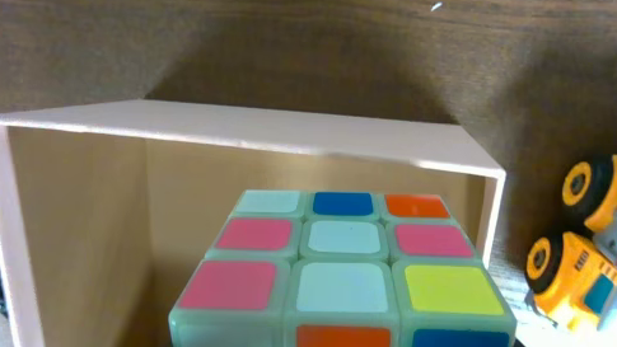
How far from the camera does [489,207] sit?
127mm

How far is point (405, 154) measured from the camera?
133mm

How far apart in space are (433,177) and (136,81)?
0.599 feet

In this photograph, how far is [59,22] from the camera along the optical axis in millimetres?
254

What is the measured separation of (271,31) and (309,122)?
0.066 m

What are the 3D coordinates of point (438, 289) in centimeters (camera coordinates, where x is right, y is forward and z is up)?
(2.3, 7.2, -2.1)

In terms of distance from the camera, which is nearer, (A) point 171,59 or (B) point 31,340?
(B) point 31,340

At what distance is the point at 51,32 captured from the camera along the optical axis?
0.843ft

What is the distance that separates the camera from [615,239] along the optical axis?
0.168 metres

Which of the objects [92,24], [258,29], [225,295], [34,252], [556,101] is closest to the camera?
[225,295]

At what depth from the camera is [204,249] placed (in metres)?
0.269

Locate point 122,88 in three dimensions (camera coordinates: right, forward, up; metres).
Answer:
(-0.112, 0.255, 0.051)

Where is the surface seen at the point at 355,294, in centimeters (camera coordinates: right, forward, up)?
(0.8, 7.1, -2.1)

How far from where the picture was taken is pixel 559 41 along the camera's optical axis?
19.7 cm

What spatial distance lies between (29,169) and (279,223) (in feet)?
0.438

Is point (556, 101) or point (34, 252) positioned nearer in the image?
point (34, 252)

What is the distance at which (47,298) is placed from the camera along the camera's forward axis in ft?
0.629

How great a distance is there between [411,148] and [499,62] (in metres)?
0.098

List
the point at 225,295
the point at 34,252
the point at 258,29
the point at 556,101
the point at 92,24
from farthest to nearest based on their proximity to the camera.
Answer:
the point at 92,24 > the point at 258,29 > the point at 556,101 > the point at 34,252 > the point at 225,295

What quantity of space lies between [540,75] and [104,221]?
0.241 metres

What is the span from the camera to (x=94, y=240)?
0.221 meters

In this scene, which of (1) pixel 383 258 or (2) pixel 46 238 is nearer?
(1) pixel 383 258

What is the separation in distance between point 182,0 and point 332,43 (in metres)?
0.088
